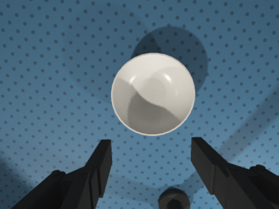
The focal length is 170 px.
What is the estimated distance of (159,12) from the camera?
0.389m

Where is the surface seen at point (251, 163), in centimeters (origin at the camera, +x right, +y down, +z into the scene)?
(30.9, 16.5, 47.0)

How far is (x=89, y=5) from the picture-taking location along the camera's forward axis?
38.6 cm

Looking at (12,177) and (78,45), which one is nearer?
(78,45)

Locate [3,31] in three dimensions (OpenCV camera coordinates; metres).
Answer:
(-0.317, -0.172, 0.399)

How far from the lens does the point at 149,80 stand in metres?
0.418

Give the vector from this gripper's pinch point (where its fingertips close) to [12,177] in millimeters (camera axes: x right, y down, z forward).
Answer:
(-371, 168, 336)

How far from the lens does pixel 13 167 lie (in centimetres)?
47.6

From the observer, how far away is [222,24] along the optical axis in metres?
0.393

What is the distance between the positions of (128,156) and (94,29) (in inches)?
13.18

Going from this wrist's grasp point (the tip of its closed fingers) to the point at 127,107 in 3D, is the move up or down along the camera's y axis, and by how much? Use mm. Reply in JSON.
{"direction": "up", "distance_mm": 32}

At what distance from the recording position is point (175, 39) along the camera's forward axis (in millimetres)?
401

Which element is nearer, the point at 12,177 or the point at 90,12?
the point at 90,12

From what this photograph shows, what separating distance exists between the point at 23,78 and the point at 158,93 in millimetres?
339

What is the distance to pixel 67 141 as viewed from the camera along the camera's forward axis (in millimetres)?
458

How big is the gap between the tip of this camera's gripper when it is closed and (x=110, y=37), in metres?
0.330

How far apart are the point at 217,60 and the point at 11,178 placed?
63.9cm

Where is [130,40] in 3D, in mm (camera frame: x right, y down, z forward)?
(-21, -151, 402)

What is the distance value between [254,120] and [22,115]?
0.604m

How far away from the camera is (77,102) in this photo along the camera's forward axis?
1.427 feet

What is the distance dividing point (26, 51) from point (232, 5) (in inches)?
19.38

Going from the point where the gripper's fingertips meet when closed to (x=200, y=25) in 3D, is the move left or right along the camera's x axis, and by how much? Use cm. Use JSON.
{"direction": "right", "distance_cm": 13.2}

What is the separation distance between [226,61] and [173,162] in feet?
0.965

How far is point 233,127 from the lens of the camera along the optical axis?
0.447 metres
